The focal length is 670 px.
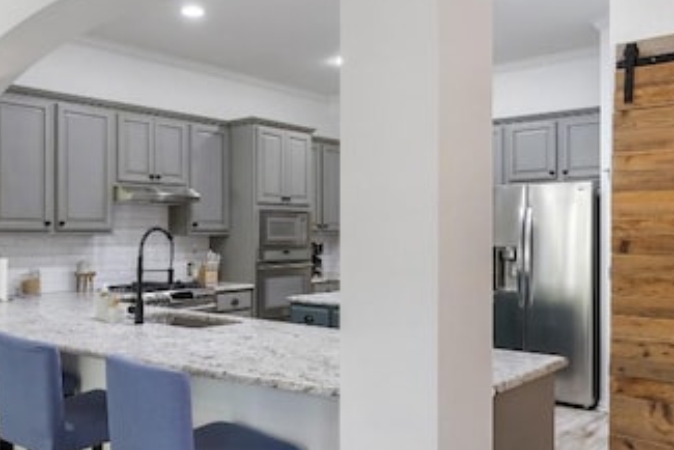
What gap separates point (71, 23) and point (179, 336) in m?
1.77

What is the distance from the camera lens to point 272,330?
313 centimetres

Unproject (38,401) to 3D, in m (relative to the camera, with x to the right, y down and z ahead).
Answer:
(-1.11, 0.65, 2.40)

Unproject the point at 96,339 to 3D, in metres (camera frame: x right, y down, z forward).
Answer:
(-1.08, 0.51, 2.94)

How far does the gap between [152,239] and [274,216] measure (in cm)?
116

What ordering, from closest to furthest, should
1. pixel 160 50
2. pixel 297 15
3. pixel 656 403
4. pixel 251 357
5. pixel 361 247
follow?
pixel 361 247
pixel 251 357
pixel 656 403
pixel 297 15
pixel 160 50

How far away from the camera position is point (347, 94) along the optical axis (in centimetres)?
190

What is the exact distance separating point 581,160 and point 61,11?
430cm

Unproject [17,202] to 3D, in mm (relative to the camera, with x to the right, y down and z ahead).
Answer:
(-2307, -162, 4724)

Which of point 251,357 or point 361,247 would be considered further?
point 251,357

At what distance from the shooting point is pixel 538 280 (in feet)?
17.5

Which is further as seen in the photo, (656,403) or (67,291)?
(67,291)

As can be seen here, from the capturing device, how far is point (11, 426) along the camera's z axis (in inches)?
99.0

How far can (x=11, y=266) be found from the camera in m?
5.02

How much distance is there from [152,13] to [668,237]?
3.68 meters

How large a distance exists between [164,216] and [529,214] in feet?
10.4

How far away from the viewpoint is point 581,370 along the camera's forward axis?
5151 millimetres

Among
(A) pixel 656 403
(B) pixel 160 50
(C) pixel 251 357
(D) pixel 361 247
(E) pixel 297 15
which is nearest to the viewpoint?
(D) pixel 361 247

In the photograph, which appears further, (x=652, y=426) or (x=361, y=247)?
(x=652, y=426)

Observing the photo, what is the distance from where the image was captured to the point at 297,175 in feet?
21.6

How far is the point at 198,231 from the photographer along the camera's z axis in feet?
19.5

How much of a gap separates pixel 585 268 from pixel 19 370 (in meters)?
4.09

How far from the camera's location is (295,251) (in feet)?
21.5
